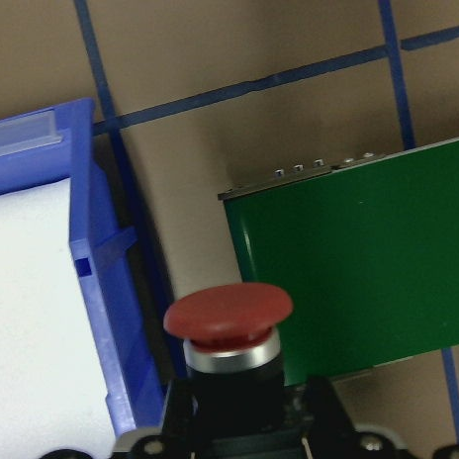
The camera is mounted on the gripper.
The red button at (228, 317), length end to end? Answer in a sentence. The object referred to as the red button at (228, 317) is roughly 0.04 m long.
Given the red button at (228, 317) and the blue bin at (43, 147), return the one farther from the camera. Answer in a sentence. Out of the red button at (228, 317) and the blue bin at (43, 147), the one further from the camera is the blue bin.
